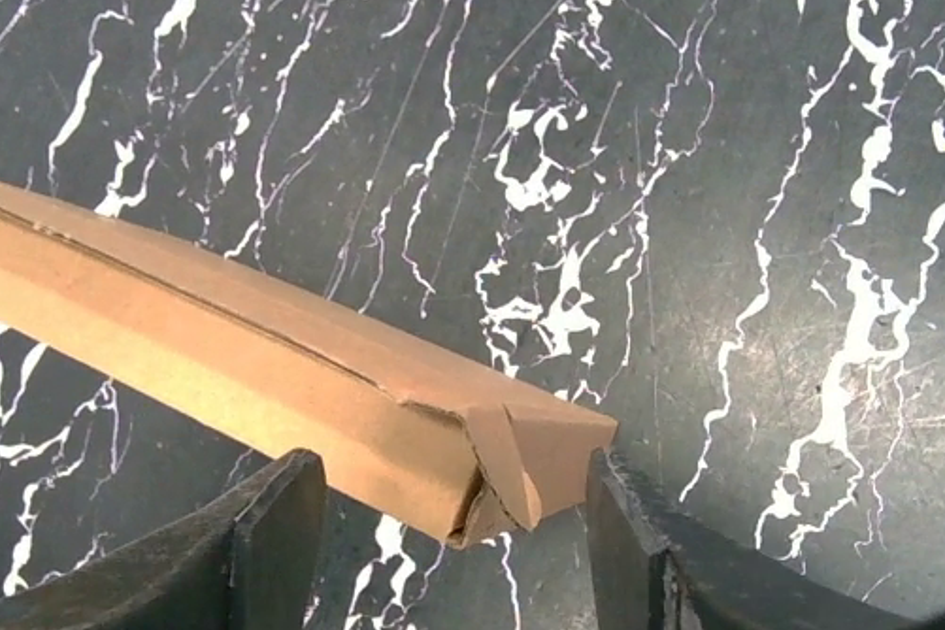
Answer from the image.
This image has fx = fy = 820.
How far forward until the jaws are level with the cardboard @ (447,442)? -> 1.7 cm
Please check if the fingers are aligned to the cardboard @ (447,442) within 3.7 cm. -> Yes
